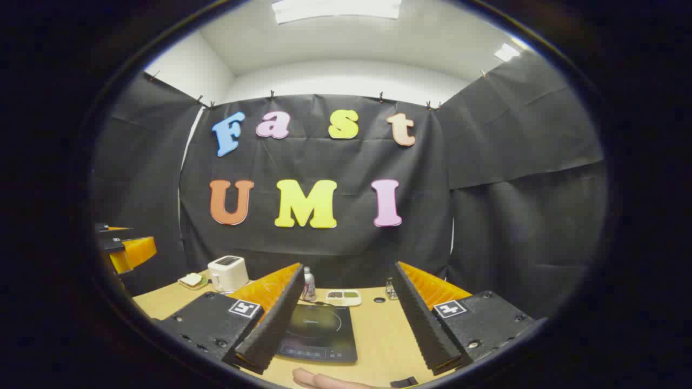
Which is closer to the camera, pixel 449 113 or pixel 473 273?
pixel 473 273

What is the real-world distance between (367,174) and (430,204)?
449mm

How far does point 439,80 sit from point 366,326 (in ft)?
7.848

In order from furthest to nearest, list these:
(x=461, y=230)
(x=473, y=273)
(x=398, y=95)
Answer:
(x=398, y=95) > (x=461, y=230) > (x=473, y=273)

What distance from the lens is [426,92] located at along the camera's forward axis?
1248 mm

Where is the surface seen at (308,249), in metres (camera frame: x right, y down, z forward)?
(-0.226, 0.327, 0.945)

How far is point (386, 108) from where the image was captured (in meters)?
1.180

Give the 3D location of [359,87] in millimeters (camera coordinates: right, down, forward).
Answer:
(102, -1112, 1224)

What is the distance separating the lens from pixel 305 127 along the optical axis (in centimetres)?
109.3

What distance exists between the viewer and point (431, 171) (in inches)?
41.07

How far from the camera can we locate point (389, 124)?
113.3cm

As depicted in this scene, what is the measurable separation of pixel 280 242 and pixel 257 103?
120.8cm

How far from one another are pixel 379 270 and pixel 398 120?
46.39 inches

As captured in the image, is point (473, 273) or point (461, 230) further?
point (461, 230)

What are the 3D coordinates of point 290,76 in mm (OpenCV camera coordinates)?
(-546, -1316, 1174)

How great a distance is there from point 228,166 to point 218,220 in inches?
15.93

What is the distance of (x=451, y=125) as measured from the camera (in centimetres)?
96.6

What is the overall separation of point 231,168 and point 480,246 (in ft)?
5.162

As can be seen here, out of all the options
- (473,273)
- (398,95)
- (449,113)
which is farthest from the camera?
(398,95)

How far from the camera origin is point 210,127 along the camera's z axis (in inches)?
36.12

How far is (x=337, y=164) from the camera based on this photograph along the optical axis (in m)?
1.063

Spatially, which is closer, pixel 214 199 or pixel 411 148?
pixel 214 199

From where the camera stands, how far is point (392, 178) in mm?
1040
